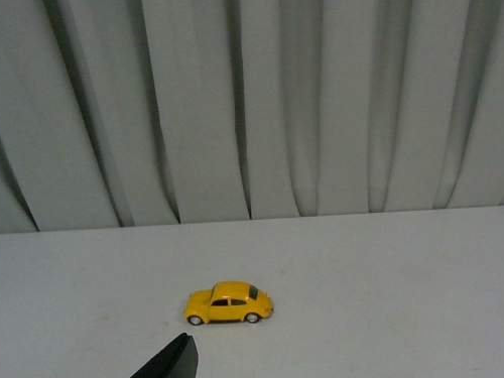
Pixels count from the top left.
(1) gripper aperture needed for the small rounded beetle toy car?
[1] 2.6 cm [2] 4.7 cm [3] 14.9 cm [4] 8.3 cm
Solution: [2] 4.7 cm
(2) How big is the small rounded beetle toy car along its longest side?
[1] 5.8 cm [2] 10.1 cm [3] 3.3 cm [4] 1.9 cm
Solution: [2] 10.1 cm
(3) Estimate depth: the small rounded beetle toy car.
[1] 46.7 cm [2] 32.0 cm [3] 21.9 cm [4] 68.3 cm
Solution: [1] 46.7 cm
